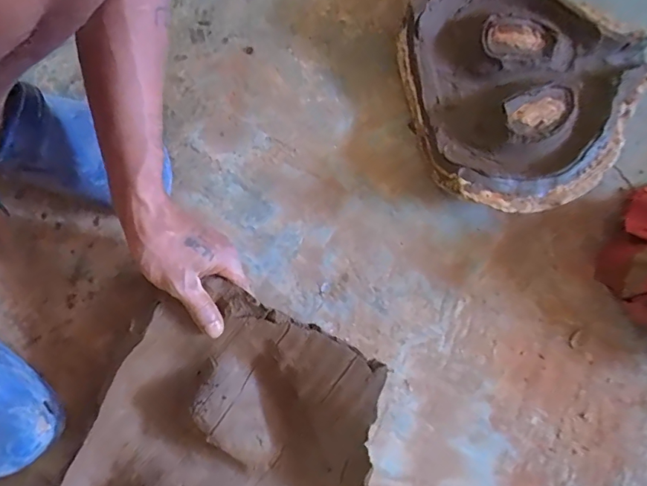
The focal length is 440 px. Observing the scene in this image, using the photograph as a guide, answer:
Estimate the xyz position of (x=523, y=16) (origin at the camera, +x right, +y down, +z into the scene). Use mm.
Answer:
(220, -251, 491)

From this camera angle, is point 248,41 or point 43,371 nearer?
point 43,371

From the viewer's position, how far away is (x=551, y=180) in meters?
0.45

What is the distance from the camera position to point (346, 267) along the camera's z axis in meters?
0.48

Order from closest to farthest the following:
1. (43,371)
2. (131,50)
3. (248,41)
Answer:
(131,50), (43,371), (248,41)

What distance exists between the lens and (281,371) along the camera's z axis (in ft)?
1.34

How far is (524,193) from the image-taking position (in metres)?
0.45

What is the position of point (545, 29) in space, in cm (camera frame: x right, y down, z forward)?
(24.3, -23.6, 49.2)

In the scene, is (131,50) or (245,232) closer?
(131,50)

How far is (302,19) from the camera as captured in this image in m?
0.52

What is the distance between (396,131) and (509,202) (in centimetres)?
14.9

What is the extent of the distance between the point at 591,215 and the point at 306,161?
13.11 inches

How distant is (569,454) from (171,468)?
0.40 metres

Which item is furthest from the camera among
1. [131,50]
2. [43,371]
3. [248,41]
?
[248,41]

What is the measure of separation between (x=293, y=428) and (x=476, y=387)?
0.20 meters

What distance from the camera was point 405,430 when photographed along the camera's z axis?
46.5 centimetres

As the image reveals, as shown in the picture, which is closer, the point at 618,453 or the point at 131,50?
the point at 131,50

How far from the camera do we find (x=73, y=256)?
18.19 inches

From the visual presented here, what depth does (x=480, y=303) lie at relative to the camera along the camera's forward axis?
488mm

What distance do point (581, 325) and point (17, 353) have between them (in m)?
0.60

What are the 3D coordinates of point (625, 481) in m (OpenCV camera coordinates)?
(0.307, 0.242, 0.472)

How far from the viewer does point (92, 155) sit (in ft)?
1.38

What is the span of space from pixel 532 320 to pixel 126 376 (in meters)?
0.42
